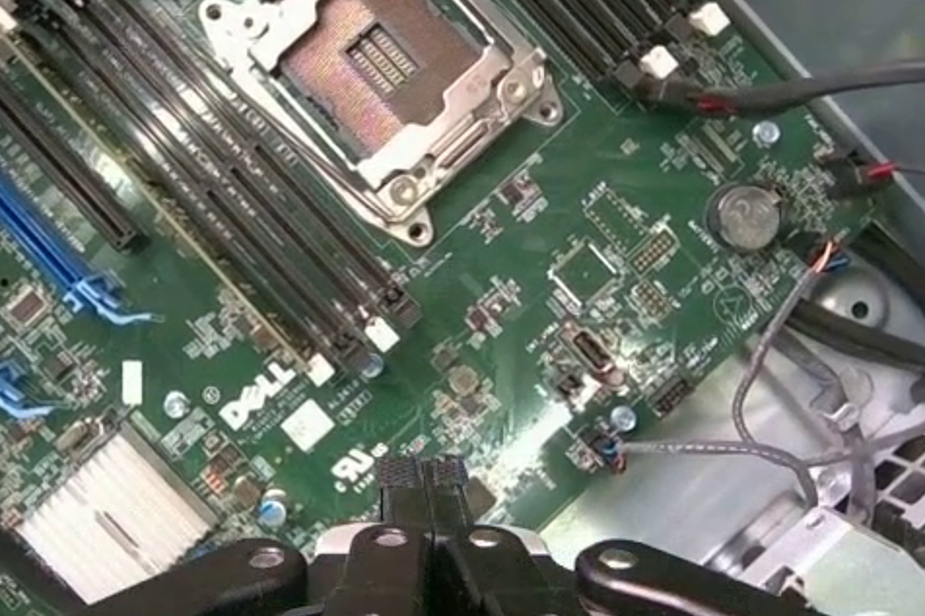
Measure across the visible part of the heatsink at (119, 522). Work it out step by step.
True span ≈ 4.5 cm
Endpoints: (61, 577), (166, 479)
Span in the image = √((166 - 61)² + (577 - 479)²) = 144 px
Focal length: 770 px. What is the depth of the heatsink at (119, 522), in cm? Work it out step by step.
Depth = focal length × true span / span in the image = 770 × 4.5 / 144 = 24.1 cm
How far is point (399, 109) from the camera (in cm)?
23.9
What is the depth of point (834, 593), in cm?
16.1
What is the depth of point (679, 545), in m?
0.26
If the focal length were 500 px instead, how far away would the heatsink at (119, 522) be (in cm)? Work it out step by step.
Depth = focal length × true span / span in the image = 500 × 4.5 / 144 = 15.6 cm
